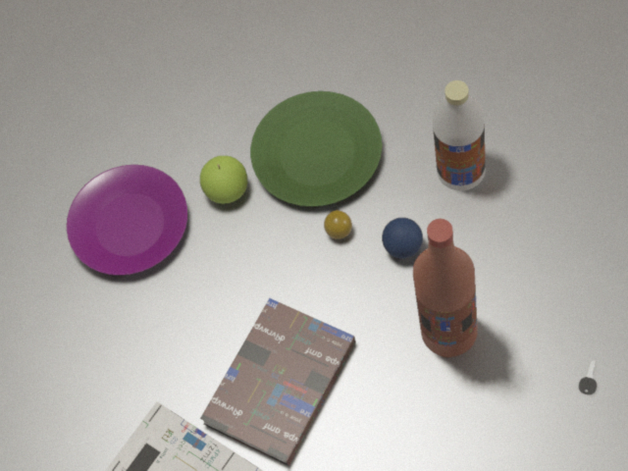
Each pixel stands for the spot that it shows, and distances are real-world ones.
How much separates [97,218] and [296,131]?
314mm

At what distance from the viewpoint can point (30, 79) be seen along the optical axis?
210.2cm

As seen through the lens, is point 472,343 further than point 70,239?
No

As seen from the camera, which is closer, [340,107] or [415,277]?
[415,277]

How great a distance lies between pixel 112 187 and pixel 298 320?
14.10 inches

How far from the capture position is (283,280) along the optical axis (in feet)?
6.224

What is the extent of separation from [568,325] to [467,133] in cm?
28.8

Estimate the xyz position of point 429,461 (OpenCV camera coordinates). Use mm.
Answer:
(148, 290, 1756)

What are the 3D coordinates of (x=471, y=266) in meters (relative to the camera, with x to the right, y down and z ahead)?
(0.191, 0.037, 1.657)

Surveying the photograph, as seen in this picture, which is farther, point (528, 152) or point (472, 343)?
point (528, 152)

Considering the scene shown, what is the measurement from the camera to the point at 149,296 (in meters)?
1.911

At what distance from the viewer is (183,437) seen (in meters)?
1.775

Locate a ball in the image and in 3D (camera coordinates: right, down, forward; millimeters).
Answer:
[338,225], at (33, -14, 1882)

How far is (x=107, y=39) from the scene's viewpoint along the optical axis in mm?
2118

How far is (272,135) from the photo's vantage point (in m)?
1.990

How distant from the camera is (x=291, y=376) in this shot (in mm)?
1807

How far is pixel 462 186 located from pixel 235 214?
324mm

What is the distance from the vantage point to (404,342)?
1.833 meters
